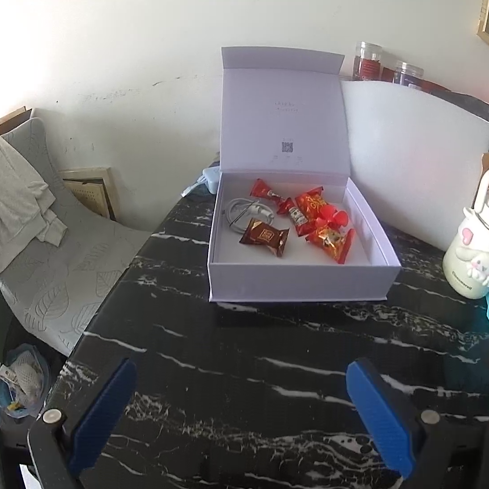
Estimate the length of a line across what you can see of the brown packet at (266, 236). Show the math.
Real size: about 5.9 cm
Endpoints: (246, 229), (285, 244)
Size in pixels = sqrt((285 - 246)^2 + (244 - 229)^2) = 42 px
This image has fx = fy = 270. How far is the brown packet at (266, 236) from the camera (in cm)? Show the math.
Distance = focal length * real size / size in pixels = 270 * 5.9 / 42 = 37.9 cm
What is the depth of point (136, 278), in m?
0.344
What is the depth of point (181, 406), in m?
0.233
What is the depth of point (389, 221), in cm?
41.8
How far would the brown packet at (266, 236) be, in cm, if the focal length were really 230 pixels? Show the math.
Distance = focal length * real size / size in pixels = 230 * 5.9 / 42 = 32.3 cm
